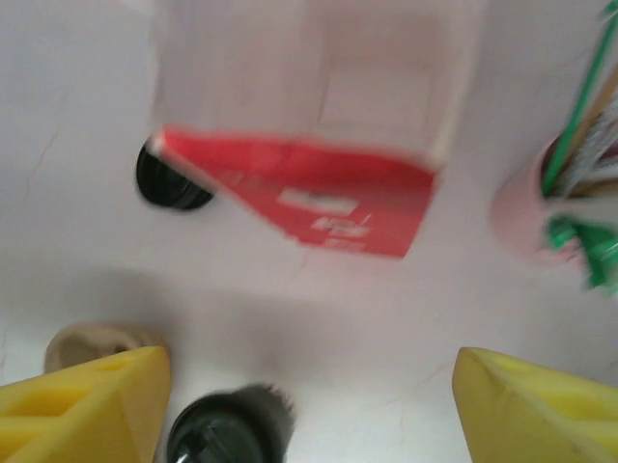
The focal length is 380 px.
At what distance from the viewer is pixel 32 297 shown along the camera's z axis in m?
0.451

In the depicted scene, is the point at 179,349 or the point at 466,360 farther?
the point at 179,349

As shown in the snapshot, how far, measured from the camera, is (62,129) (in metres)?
0.483

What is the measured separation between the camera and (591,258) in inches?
7.17

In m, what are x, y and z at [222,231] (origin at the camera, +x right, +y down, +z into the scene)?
(-0.093, 0.001, 0.417)

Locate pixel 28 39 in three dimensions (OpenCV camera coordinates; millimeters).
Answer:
(-385, -266, 520)

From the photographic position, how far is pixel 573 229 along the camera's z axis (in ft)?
0.601

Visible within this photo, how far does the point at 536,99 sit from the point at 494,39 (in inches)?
3.12

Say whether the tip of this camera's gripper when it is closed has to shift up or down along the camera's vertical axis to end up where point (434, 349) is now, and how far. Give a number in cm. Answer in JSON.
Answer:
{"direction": "down", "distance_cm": 7.8}

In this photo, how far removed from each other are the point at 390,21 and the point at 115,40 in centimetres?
35.0

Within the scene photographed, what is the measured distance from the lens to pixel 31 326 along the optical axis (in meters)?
0.444

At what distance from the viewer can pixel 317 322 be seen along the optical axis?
0.381 metres

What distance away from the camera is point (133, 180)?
449 millimetres

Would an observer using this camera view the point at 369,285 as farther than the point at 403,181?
Yes

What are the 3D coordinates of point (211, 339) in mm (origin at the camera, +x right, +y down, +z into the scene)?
(-100, 114, 399)

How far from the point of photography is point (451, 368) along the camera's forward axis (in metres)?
0.350

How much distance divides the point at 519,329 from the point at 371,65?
1.010 feet

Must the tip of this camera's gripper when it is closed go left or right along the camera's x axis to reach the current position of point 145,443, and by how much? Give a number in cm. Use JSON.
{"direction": "left", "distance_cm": 3.7}

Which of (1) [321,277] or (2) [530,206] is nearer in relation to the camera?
(2) [530,206]

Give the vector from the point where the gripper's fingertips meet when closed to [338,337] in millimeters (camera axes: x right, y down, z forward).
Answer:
(30, 71, 281)

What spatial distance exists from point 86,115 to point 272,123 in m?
0.250

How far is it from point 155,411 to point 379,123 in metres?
0.369

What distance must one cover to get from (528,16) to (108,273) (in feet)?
1.758

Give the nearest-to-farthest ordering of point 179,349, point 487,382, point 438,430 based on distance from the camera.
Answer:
1. point 487,382
2. point 438,430
3. point 179,349

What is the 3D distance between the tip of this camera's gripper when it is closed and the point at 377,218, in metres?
0.123

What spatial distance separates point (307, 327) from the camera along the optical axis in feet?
1.253

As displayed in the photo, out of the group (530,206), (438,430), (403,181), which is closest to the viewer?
(403,181)
